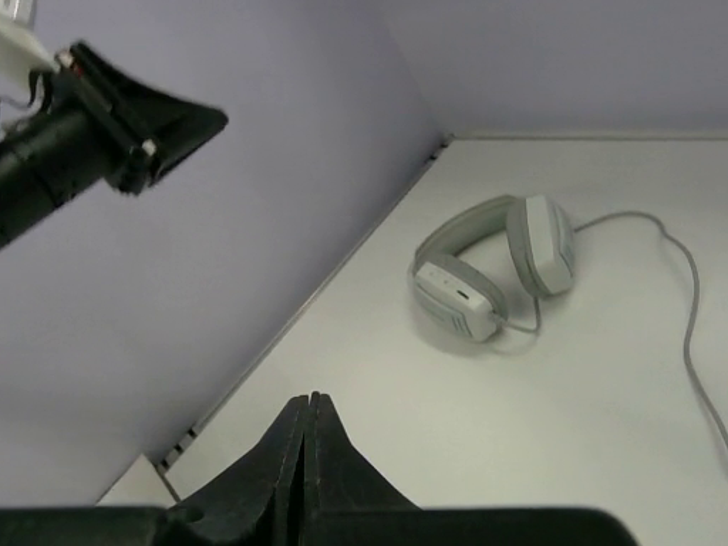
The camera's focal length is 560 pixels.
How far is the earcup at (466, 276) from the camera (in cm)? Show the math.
Real size ≈ 9.1 cm
Edge pixels: (436, 254), (507, 307)
Size in the image = √((507 - 436)² + (307 - 254)²) = 89 px
Distance from the camera = focal length × real size / size in the image = 560 × 9.1 / 89 = 57.3 cm
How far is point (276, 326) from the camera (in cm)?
89.3
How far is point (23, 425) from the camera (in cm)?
73.7
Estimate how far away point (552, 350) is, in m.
0.559
